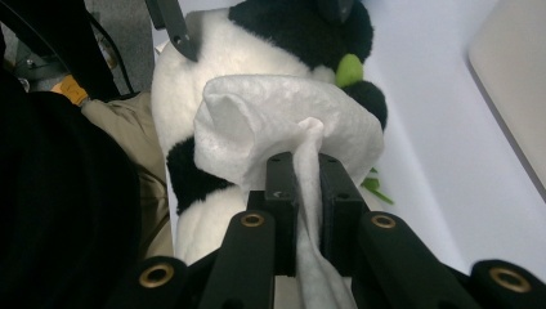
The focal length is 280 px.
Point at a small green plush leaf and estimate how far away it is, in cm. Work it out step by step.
Position in the image: (349, 74)
Edge pixels: (348, 54), (348, 85)
Size in pixels = 85 − 54 = 31 px
True size ≈ 1.7 cm
Distance = focal length × true size / size in pixels = 280 × 1.7 / 31 = 15.4 cm
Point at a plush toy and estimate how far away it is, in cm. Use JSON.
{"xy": [287, 56], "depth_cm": 13.8}
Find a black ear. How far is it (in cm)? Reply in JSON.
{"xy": [362, 90], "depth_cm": 14.0}
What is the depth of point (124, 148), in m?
0.372
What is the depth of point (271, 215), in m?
0.070
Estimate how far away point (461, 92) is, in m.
0.274
